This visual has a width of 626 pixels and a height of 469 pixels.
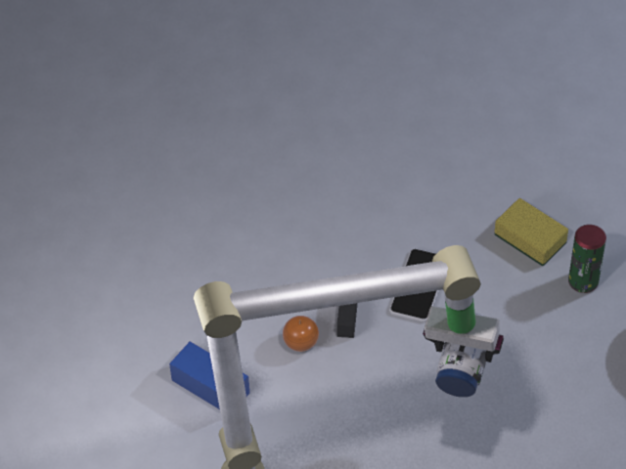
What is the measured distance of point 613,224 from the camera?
3387mm

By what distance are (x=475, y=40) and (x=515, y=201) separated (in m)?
0.43

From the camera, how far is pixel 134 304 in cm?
330.1

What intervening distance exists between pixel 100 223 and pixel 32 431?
17.40 inches

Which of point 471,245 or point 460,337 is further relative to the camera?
point 471,245

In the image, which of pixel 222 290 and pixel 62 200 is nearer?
pixel 222 290

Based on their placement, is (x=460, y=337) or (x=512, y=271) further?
(x=512, y=271)

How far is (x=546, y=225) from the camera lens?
3.34 metres

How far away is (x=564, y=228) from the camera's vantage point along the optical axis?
333.3 cm

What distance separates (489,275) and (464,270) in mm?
590

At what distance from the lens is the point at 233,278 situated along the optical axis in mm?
3330

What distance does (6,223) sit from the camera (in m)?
3.42

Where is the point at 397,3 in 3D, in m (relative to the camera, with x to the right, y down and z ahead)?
(0.166, -0.453, 3.729)

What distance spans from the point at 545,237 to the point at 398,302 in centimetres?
28.3

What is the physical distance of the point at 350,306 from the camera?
10.639 feet

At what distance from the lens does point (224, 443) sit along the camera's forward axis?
2979mm

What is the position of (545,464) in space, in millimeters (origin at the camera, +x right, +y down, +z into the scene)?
(377, 374, 3091)
